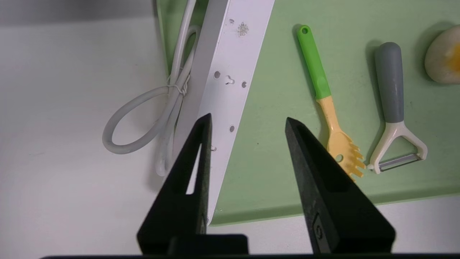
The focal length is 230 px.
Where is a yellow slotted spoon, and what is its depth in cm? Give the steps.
Location: (342, 149)
Endpoints: (299, 41), (353, 173)
Span in pixels = √((353 − 299)² + (173 − 41)²) = 143 px
Real span ≈ 16.1 cm
Distance from the camera = focal length × real span / span in pixels = 230 × 16.1 / 143 = 25.9 cm
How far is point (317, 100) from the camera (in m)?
0.25
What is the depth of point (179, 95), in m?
0.21
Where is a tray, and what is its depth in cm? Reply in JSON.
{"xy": [353, 24], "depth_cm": 24.6}
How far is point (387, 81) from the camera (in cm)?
24.1
